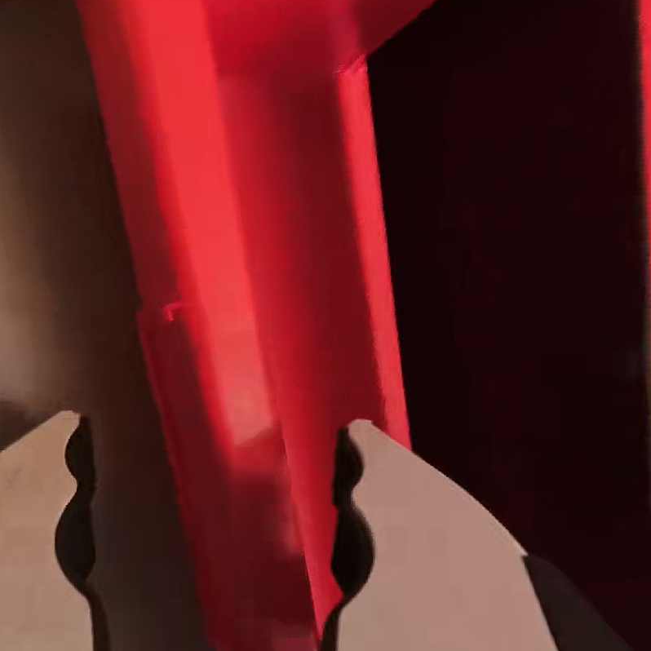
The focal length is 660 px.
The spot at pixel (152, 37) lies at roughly 4 in from the camera.
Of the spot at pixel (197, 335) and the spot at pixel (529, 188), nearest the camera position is the spot at pixel (197, 335).
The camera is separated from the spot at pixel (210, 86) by 5 in.
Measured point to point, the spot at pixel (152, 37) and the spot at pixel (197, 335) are 2 in apart.
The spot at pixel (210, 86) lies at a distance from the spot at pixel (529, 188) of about 3 in.
